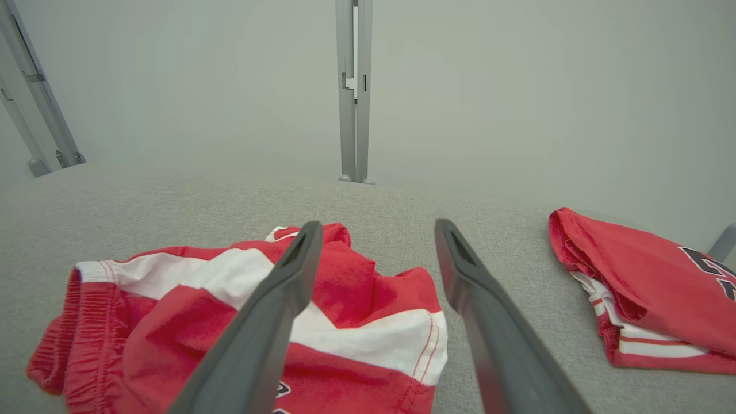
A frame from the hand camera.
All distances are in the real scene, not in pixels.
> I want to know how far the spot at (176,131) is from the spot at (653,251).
1.092 m.
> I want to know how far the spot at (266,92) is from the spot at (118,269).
0.654 m.
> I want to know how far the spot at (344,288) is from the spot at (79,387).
0.150 m.
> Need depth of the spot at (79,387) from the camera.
0.139 m.
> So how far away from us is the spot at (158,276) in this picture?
0.204 m.
